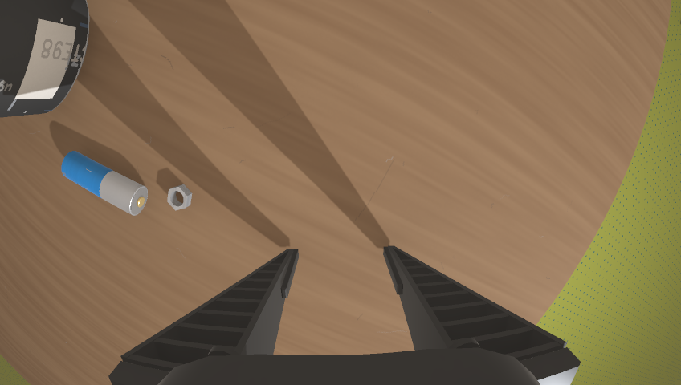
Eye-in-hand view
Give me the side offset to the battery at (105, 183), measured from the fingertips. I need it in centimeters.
left by 10.5 centimeters
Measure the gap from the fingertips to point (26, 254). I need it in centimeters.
roughly 22.3 centimeters
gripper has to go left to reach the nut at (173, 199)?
yep
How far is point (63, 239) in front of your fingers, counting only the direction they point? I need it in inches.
roughly 0.3 inches
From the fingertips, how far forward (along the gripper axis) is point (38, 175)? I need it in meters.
roughly 0.006 meters
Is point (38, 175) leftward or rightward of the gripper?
left
